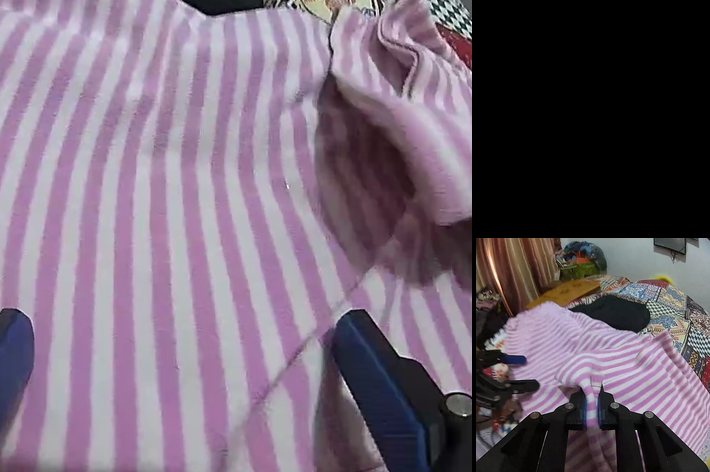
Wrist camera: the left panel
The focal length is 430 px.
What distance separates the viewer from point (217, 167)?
0.182 metres

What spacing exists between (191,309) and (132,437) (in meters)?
0.047

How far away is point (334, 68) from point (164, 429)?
0.188 metres

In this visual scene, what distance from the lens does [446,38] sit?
41.4cm

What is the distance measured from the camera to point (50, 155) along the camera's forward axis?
0.494 feet

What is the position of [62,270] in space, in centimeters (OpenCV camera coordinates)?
(-5.6, 1.2, 13.1)

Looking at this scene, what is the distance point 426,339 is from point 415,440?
8.2 cm

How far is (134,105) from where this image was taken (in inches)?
7.05

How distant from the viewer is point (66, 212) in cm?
14.3

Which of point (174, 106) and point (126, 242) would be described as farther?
point (174, 106)

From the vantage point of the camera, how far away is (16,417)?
97mm

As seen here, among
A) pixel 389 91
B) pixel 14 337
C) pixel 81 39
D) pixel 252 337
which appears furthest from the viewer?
pixel 389 91

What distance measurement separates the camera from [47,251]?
132 mm

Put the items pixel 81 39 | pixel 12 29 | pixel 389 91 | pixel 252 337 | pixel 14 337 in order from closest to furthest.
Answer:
1. pixel 14 337
2. pixel 252 337
3. pixel 12 29
4. pixel 81 39
5. pixel 389 91

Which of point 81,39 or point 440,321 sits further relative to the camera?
point 81,39

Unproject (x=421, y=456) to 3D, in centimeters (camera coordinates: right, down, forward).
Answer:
(3.6, 4.2, 6.9)

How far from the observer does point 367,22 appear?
0.803 ft

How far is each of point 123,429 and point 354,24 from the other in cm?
25.4

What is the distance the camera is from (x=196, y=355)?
12.8 centimetres

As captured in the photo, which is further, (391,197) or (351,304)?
(391,197)

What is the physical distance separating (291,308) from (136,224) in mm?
62

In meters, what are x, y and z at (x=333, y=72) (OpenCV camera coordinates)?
(0.053, -0.083, 0.208)
